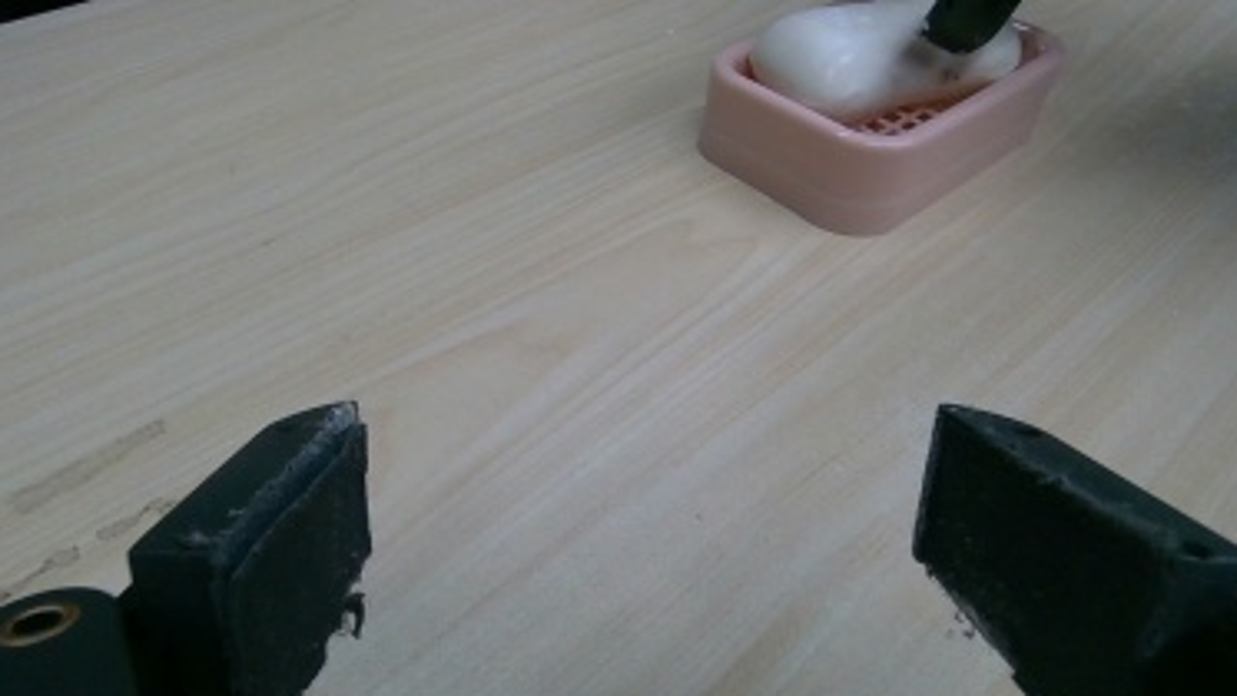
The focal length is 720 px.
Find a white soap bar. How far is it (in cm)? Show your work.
Position in the image: (847, 58)
Opposite edges: (755, 70), (1019, 49)
Size in the image = √((1019 - 755)² + (70 - 49)²) = 265 px
Actual size ≈ 9.4 cm
Depth = focal length · actual size / size in the image = 720 · 9.4 / 265 = 25.5 cm
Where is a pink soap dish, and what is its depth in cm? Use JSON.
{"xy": [860, 174], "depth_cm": 23.3}
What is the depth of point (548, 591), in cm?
16.8
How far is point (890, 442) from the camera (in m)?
0.194
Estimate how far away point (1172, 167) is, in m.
0.276
